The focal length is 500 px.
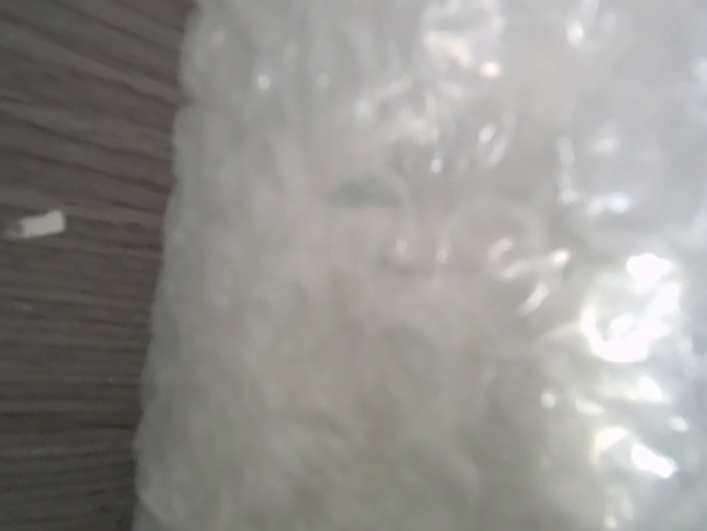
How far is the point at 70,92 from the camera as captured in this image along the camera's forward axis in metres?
0.072

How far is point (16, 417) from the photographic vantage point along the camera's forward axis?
0.249 ft

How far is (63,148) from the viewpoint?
2.86 inches

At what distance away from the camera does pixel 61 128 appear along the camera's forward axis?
72 millimetres

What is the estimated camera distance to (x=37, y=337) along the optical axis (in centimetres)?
7.5

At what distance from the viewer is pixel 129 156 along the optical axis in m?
0.078

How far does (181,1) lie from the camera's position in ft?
0.256

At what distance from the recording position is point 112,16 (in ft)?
0.240

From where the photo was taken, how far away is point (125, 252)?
0.080 m

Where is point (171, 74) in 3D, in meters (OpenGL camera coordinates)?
(-0.028, 0.028, -0.079)

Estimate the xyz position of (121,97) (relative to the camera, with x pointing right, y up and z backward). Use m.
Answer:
(-0.034, 0.023, -0.076)
